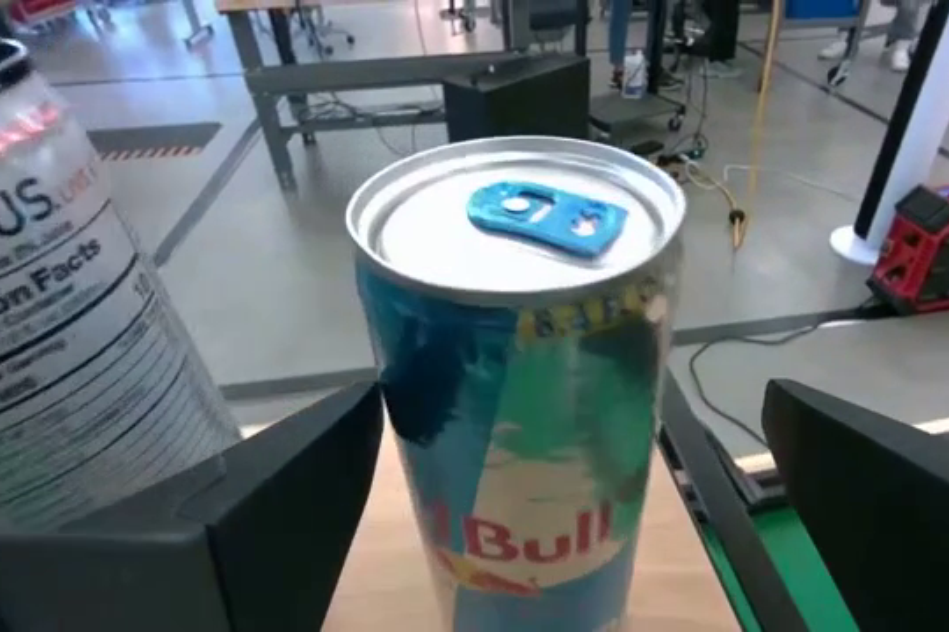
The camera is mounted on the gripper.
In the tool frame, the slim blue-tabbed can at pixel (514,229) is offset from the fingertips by 1.3 cm to the left, 3.6 cm up and 0.2 cm back.
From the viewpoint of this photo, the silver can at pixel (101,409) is 10.3 cm away.
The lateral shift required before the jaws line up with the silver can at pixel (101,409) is 8.9 cm to the left.
